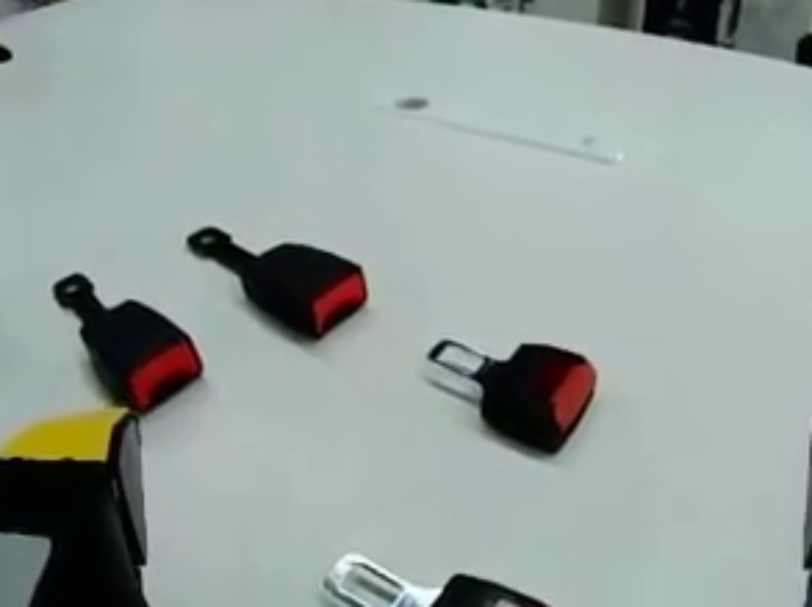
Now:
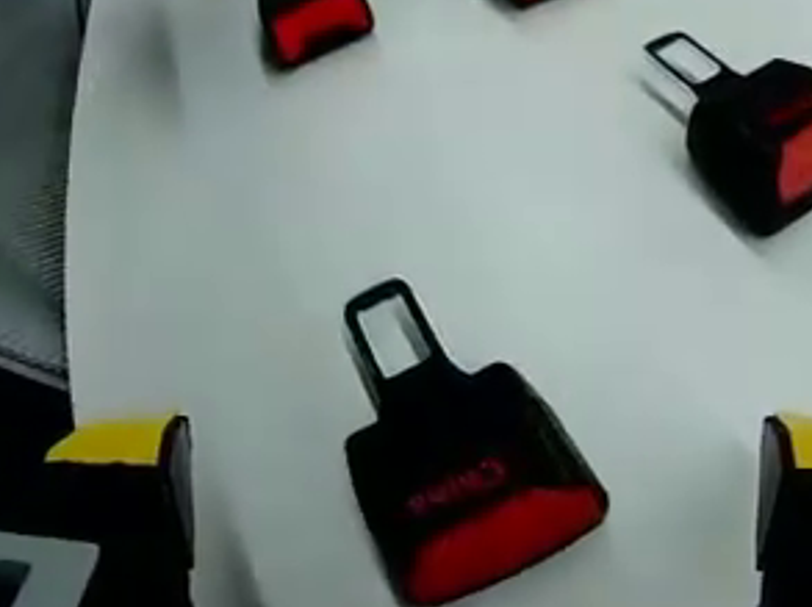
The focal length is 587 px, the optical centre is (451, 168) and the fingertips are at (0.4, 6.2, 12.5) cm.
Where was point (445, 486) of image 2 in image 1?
out of view
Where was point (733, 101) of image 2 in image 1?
[507, 379]
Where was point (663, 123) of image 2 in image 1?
[457, 405]
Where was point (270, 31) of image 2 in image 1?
[123, 386]
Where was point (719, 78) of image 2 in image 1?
[487, 367]
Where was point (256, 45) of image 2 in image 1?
[97, 390]
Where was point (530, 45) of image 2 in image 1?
[332, 368]
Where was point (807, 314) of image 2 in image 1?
[591, 516]
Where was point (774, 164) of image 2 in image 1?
[551, 413]
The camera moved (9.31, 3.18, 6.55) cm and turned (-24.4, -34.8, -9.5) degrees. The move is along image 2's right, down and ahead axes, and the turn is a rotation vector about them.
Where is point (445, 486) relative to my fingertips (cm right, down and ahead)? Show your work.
Match in image 1: out of view, so can't triangulate
Estimated depth ≈ 11.5 cm
Right of the camera ≈ -0.1 cm
Down from the camera ≈ 7.0 cm
From the fingertips = (right, down, depth) − fingertips = (-0.1, 7.0, 11.5) − (0.4, 6.2, 12.5) = (-0.5, 0.8, -1.0) cm
If I closed now, would that point be between the fingertips? yes
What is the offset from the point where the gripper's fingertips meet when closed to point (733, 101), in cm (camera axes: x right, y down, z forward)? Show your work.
Match in image 1: (507, 379)
Lens distortion: too large to triangulate
Estimated depth ≈ 17.1 cm
Right of the camera ≈ 9.0 cm
Down from the camera ≈ -2.1 cm
From the fingertips = (right, down, depth) − fingertips = (9.0, -2.1, 17.1) − (0.4, 6.2, 12.5) = (8.6, -8.3, 4.6) cm
If I closed now, would that point be between the fingertips? no
